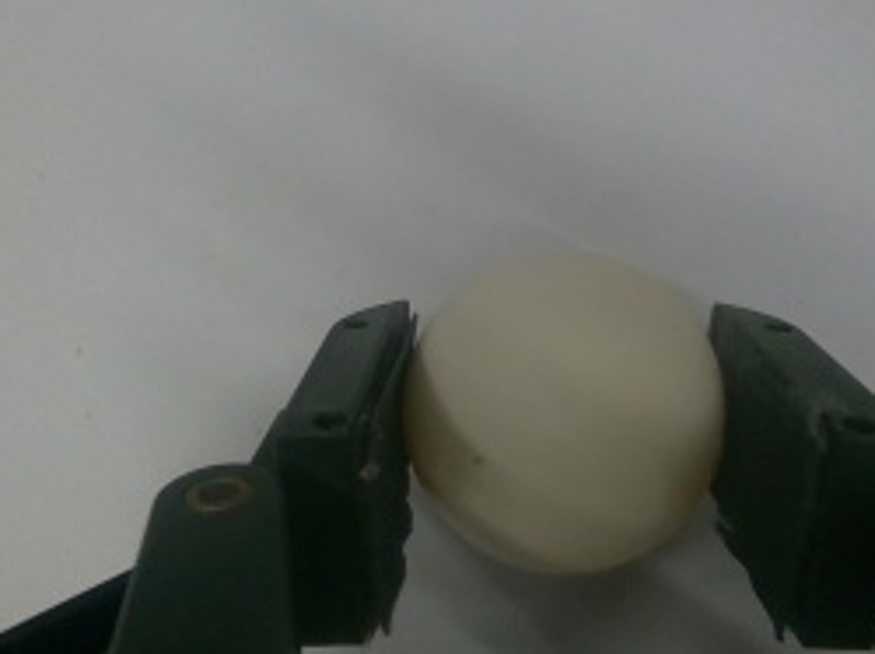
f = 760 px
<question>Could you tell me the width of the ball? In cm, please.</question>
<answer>3.6</answer>
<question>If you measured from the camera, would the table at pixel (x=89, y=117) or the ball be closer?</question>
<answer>ball</answer>
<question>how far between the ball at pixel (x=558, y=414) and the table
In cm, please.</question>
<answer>10.4</answer>
